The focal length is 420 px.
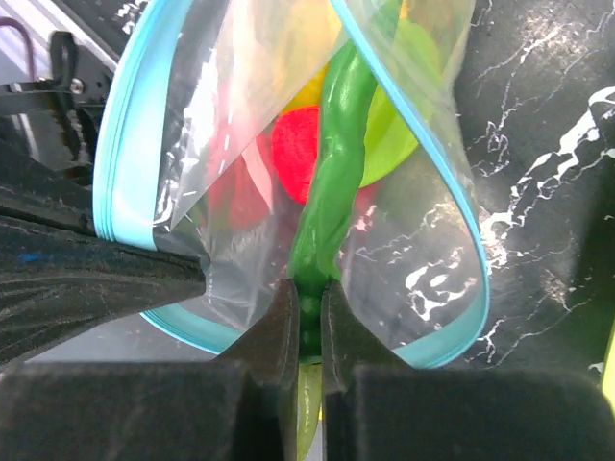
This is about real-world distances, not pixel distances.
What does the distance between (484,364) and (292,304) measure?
293mm

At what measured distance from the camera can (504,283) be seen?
321 mm

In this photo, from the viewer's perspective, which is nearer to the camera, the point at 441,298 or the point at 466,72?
the point at 466,72

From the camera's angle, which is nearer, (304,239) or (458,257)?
(304,239)

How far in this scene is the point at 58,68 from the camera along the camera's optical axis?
0.412 m

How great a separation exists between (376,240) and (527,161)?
0.130 metres

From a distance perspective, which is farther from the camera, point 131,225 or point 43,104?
point 43,104

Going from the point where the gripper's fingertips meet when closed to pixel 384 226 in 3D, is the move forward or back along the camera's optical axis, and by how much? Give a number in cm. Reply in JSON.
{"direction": "forward", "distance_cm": 19.9}

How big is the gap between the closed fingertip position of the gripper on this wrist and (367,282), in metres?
0.230

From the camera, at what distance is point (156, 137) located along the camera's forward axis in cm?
8.7

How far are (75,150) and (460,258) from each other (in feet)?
1.018

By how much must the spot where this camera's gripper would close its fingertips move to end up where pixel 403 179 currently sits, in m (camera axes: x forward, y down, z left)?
(0.181, -0.061, -0.074)

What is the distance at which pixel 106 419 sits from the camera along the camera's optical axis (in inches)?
1.25

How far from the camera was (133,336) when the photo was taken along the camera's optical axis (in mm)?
525

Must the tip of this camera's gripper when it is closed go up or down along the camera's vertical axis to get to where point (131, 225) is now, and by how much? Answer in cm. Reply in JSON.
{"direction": "up", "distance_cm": 2.2}

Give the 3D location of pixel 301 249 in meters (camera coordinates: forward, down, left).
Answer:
(0.136, 0.006, 0.002)

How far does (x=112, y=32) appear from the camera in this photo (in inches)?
15.86

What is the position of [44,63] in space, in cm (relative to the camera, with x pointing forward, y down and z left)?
(45.3, -17.9, 28.3)

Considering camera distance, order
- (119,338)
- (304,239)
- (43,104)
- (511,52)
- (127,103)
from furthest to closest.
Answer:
(119,338) > (43,104) > (511,52) > (304,239) > (127,103)

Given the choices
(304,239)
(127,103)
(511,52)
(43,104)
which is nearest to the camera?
(127,103)

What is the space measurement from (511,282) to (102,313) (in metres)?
0.298

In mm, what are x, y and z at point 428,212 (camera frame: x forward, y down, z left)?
(330, -14, -96)

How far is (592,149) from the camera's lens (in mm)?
272

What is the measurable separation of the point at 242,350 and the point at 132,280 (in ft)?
0.110

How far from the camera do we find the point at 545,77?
0.271m

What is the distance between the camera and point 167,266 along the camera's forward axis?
10.5cm

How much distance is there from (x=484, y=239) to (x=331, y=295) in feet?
0.777
